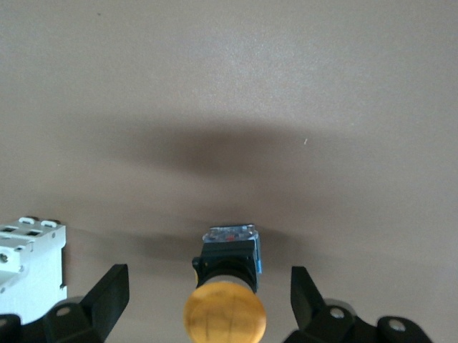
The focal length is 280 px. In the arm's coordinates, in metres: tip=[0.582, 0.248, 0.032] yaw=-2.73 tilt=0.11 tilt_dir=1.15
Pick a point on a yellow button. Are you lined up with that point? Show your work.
Yellow button: at (224, 312)
Spot straight below the gripper: (212, 273)
Offset right in the image: about 0.010 m
Offset up in the image: about 0.005 m, ignoring height (the point only appears below the landing spot because of the viewpoint)
Image right, in the arm's axes = (cos(yaw), sin(yaw)) = (cos(-2.73), sin(-2.73)) = (-0.916, -0.400)
Image up, in the arm's axes = (-sin(yaw), cos(yaw)) = (0.400, -0.916)
Move = offset right * image right + offset up * image up = 0.010 * (-0.916, -0.400) + 0.005 * (0.400, -0.916) = (-0.007, -0.009) m
Target = tip + move = (0.582, 0.248) + (-0.007, -0.009) = (0.575, 0.239) m
Distance to move = sqrt((-0.007)^2 + (-0.009)^2) = 0.011 m
Lined up (within 0.02 m)? 0.011 < 0.02, so yes
